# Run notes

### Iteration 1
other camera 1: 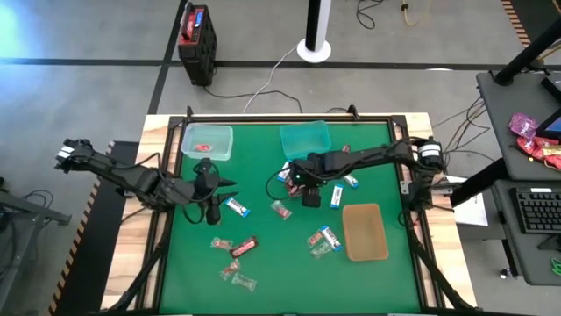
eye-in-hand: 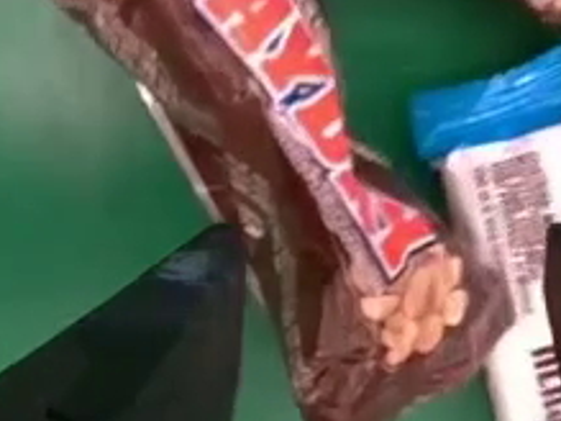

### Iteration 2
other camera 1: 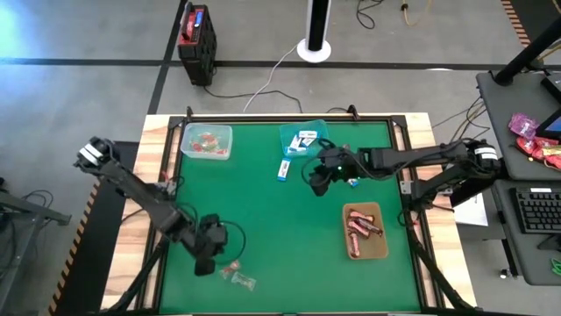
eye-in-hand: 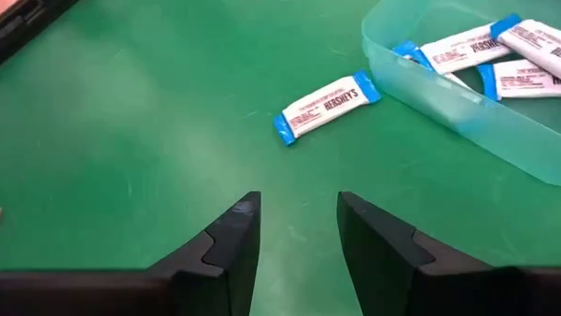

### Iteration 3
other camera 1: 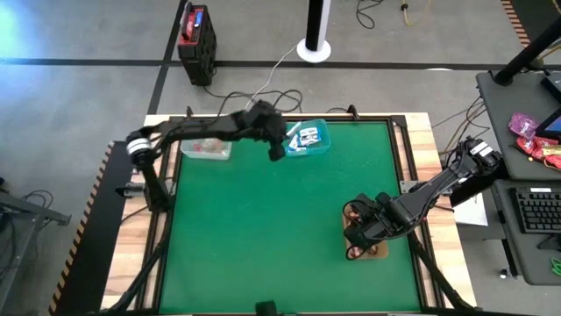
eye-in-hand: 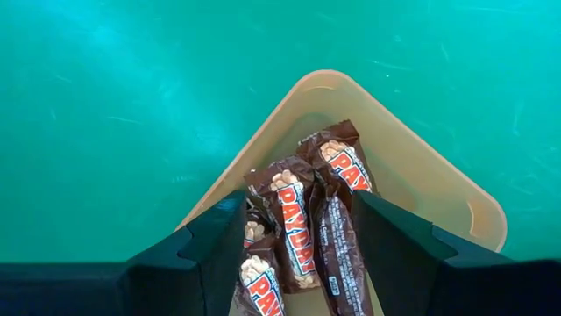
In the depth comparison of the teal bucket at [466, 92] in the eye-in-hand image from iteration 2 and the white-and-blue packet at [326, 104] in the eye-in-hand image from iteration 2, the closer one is the teal bucket.
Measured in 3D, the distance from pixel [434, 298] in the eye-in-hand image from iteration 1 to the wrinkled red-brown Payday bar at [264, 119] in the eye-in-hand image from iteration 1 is 3.5 centimeters.
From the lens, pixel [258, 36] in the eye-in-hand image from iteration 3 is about 20.4 centimeters away.
